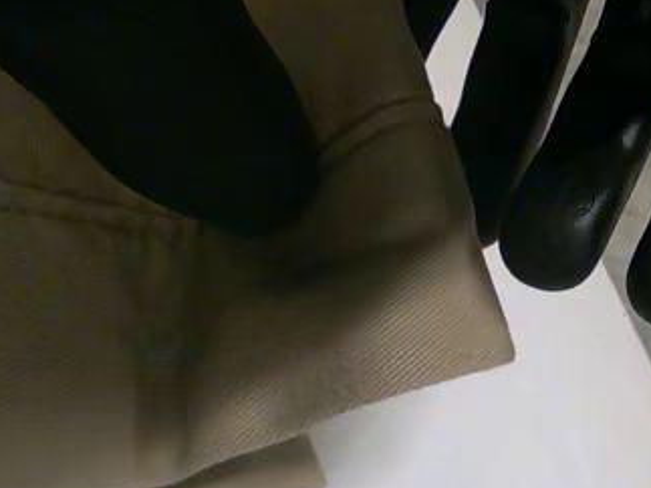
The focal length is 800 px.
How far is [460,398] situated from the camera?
1.206 ft

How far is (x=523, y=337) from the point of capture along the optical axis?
422 mm

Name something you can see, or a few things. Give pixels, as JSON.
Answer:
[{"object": "shorts", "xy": [61, 357]}]

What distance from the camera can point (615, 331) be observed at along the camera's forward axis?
50.2 cm

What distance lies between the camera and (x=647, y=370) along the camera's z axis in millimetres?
511

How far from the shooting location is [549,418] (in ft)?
1.337

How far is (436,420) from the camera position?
0.352 m

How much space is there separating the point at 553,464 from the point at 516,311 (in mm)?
86

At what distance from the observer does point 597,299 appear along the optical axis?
1.652ft

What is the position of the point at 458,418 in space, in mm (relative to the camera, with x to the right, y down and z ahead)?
(62, 81, 361)

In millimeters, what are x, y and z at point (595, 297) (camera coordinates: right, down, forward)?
(177, 35, 503)

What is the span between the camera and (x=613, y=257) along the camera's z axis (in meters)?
0.535

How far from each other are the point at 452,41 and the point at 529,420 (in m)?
0.248
